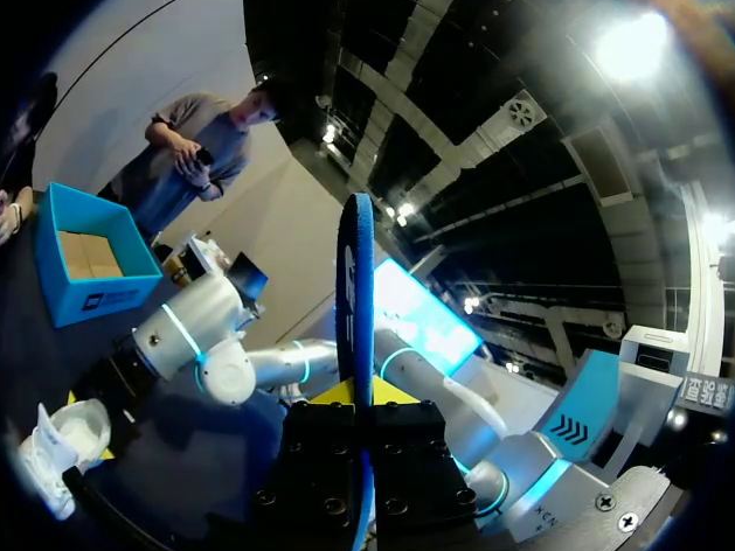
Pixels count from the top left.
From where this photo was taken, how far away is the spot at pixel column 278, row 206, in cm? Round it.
About 234 centimetres from the camera.
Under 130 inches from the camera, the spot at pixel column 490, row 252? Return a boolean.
False
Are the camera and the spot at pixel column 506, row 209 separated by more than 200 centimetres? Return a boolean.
True
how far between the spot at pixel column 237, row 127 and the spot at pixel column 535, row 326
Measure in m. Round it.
Around 7.52 metres, point to point.
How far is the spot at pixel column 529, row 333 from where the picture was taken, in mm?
That's 6093 millimetres.
